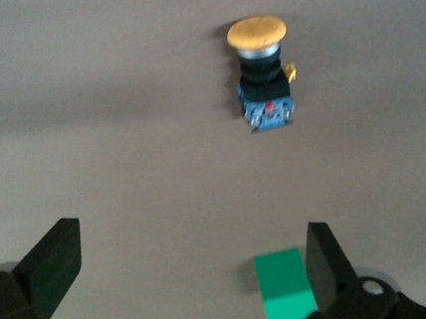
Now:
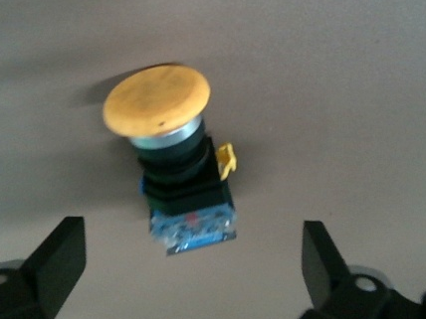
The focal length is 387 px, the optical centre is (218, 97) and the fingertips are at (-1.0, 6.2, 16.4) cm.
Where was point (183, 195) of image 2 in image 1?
[265, 89]
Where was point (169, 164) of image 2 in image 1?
[260, 69]
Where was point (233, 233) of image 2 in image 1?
[291, 121]
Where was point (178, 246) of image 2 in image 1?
[259, 127]
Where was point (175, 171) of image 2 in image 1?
[262, 74]
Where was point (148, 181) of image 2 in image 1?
[245, 81]
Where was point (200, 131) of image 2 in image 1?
[277, 53]
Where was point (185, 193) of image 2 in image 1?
[267, 88]
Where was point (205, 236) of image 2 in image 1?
[275, 120]
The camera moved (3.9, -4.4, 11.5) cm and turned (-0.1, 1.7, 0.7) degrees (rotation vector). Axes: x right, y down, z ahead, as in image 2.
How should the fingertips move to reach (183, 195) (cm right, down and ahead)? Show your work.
In image 1: (265, 89)
Lens distortion: small
With the camera's turn undone = (265, 89) rotated by (0.1, -1.7, -0.7) degrees = (253, 88)
Disparity in y = 88 - 195 = -107 px
Pixels from centre = 88 - 97 = -9 px
Depth = (focal length * move down - pixels from centre * move ahead) / disparity = (387 * (-4.4) - (-9) * 11.5) / (-107) = (-1702.8 - (-103.5)) / (-107) = -1599.3 / (-107) = 14.9 cm
Right of the camera = (x - centre x) * depth / focal length = (183 - 218) * 14.9 / 387 = -1.3 cm
Down from the camera = (y - centre y) * depth / focal length = (195 - 97) * 14.9 / 387 = 3.8 cm
Offset = (right, down, depth) - fingertips = (-1.3, 3.8, 14.9) - (-1.0, 6.2, 16.4) = (-0.3, -2.4, -1.5) cm
Between the fingers? no
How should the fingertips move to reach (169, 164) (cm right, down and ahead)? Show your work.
In image 1: (260, 69)
Lens distortion: small
With the camera's turn undone = (260, 69) rotated by (0.1, -1.7, -0.7) degrees = (248, 68)
Disparity in y = 68 - 164 = -96 px
Pixels from centre = 68 - 97 = -29 px
Depth = (focal length * move down - pixels from centre * move ahead) / disparity = (387 * (-4.4) - (-29) * 11.5) / (-96) = (-1702.8 - (-333.5)) / (-96) = -1369.3 / (-96) = 14.3 cm
Right of the camera = (x - centre x) * depth / focal length = (169 - 218) * 14.3 / 387 = -1.8 cm
Down from the camera = (y - centre y) * depth / focal length = (164 - 97) * 14.3 / 387 = 2.5 cm
Offset = (right, down, depth) - fingertips = (-1.8, 2.5, 14.3) - (-1.0, 6.2, 16.4) = (-0.8, -3.7, -2.1) cm
Between the fingers? no
